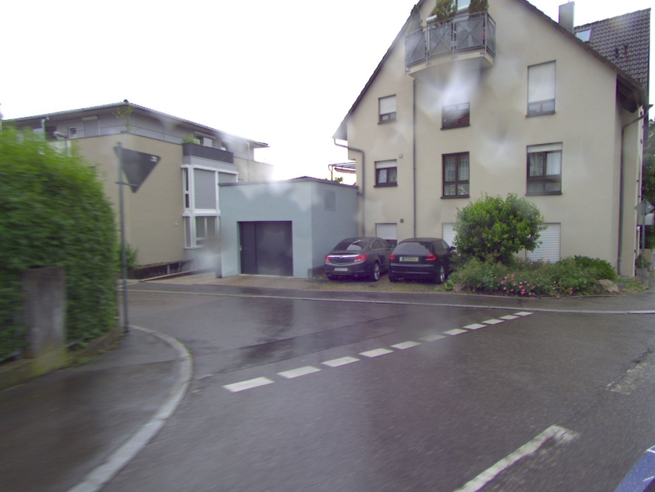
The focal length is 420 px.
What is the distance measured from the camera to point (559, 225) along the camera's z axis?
15077 millimetres

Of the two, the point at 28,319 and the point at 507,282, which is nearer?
the point at 28,319

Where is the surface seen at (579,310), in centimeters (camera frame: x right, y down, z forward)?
(565, 138, 946)

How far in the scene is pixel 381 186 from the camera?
63.2ft

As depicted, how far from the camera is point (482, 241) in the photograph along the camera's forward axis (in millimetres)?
12930

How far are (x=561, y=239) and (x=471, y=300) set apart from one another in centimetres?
678

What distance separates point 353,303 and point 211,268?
11597 mm

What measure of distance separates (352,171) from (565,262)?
1416 cm

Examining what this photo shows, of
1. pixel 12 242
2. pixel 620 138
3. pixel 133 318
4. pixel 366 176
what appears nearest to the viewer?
pixel 12 242

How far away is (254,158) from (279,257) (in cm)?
1900

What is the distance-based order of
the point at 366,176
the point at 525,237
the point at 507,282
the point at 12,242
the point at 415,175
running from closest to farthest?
1. the point at 12,242
2. the point at 507,282
3. the point at 525,237
4. the point at 415,175
5. the point at 366,176

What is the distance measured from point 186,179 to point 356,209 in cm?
1091

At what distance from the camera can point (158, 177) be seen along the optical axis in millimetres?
22578

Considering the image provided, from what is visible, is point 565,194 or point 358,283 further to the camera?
point 565,194

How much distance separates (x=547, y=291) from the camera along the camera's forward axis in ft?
37.4

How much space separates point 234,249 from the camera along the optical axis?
55.9ft

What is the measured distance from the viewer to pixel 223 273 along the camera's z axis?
56.9 feet

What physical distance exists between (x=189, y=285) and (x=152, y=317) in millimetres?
5916

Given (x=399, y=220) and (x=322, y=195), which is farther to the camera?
(x=399, y=220)

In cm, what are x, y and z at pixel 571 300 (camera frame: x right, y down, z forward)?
(598, 129, 1034)

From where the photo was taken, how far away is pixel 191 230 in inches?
960

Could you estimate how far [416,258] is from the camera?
1331 centimetres

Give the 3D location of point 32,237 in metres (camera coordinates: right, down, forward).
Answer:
(-3.18, -0.09, 4.48)
